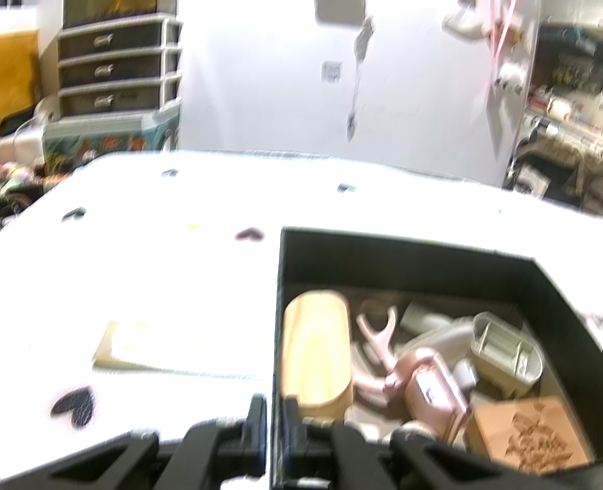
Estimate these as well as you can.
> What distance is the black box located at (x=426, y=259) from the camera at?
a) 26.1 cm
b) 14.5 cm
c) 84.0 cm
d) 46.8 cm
a
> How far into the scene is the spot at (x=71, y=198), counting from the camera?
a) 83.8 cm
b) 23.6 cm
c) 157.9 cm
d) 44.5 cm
d
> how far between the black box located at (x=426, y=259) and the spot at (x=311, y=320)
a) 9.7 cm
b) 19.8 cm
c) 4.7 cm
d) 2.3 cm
a
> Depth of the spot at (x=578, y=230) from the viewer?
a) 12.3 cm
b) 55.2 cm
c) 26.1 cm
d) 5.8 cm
b
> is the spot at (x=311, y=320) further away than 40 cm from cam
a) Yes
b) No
b
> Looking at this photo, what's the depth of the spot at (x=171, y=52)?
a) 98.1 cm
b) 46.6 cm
a
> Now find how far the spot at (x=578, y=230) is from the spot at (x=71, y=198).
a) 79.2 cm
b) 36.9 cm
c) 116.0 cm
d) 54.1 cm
a
